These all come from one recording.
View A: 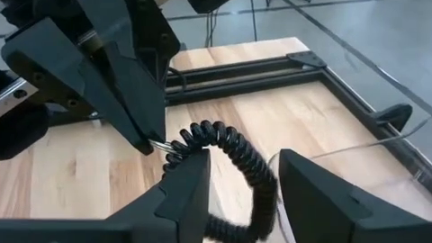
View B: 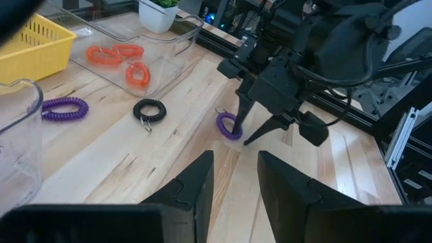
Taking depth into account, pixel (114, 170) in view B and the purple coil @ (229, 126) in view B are 0.20 meters apart.
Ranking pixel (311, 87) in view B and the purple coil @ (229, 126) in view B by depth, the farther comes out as the purple coil @ (229, 126) in view B.
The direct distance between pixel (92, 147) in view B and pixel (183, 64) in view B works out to 0.29 meters.
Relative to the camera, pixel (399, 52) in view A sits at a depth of 2.41 meters.
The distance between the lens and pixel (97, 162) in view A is 0.41 meters.
